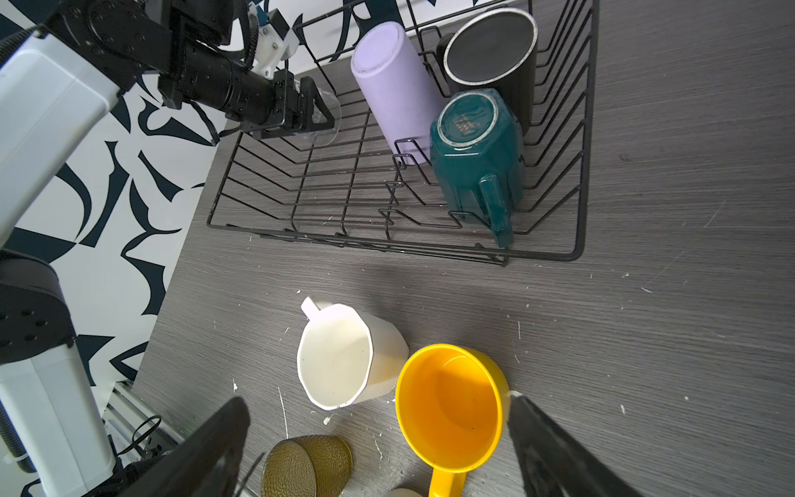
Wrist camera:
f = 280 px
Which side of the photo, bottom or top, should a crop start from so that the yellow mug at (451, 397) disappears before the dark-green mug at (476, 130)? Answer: Bottom
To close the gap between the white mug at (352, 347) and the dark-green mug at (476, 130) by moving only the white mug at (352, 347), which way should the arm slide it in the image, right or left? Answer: Right
